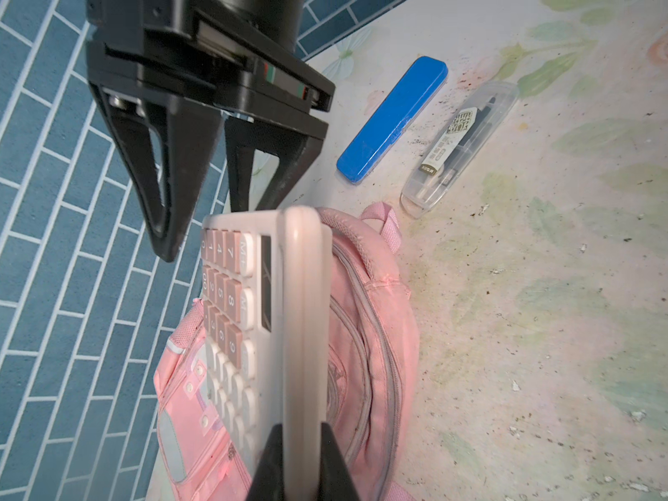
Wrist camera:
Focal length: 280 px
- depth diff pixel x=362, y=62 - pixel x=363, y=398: 241 mm
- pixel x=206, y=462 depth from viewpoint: 327 mm
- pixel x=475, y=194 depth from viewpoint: 309 mm
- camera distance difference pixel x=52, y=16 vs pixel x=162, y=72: 295 mm
